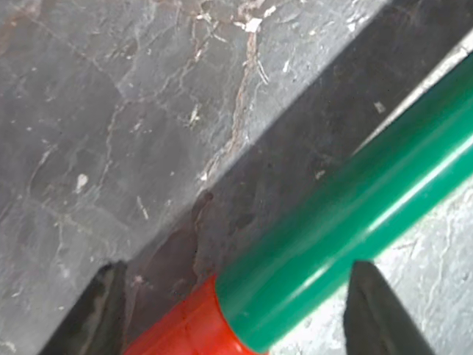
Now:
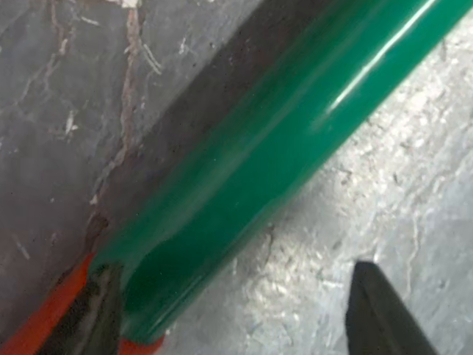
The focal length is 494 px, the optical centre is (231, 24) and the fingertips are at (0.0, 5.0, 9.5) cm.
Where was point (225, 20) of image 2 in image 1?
[320, 49]
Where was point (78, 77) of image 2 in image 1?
[205, 80]
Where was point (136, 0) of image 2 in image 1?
[256, 27]
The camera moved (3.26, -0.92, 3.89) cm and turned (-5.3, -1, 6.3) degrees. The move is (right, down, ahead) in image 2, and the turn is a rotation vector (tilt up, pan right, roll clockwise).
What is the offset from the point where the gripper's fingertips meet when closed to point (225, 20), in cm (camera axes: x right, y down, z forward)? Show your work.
Same point in image 1: (320, 49)
Lens distortion: small
Corrected for the turn = (320, 49) rotated by (5.3, 1, -6.3) degrees = (329, -7)
Parallax in x = 329 - 225 = 104 px
Pixels from centre = 329 - 231 = 98 px
Depth = (focal length * move right - pixels from centre * move ahead) / parallax = (494 * 3.26 - 98 * 3.89) / 104 = (1610.44 - 381.22) / 104 = 1229.22 / 104 = 11.8 cm
Right of the camera = (x - centre x) * depth / focal length = (225 - 231) * 11.8 / 494 = -0.1 cm
Down from the camera = (y - centre y) * depth / focal length = (20 - 24) * 11.8 / 494 = -0.1 cm
Offset = (right, down, depth) - fingertips = (-0.1, -0.1, 11.8) - (0.0, 5.0, 9.5) = (-0.1, -5.1, 2.3) cm
Between the fingers? no
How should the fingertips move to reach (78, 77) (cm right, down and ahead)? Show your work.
Same point in image 1: (205, 80)
Lens distortion: small
Corrected for the turn = (205, 80) rotated by (5.3, 1, -6.3) degrees = (218, 36)
Parallax in x = 218 - 78 = 140 px
Pixels from centre = 218 - 231 = -13 px
Depth = (focal length * move right - pixels from centre * move ahead) / parallax = (494 * 3.26 - (-13) * 3.89) / 140 = (1610.44 - (-50.57)) / 140 = 1661.01 / 140 = 11.9 cm
Right of the camera = (x - centre x) * depth / focal length = (78 - 231) * 11.9 / 494 = -3.7 cm
Down from the camera = (y - centre y) * depth / focal length = (77 - 24) * 11.9 / 494 = 1.3 cm
Offset = (right, down, depth) - fingertips = (-3.7, 1.3, 11.9) - (0.0, 5.0, 9.5) = (-3.7, -3.7, 2.4) cm
Between the fingers? no
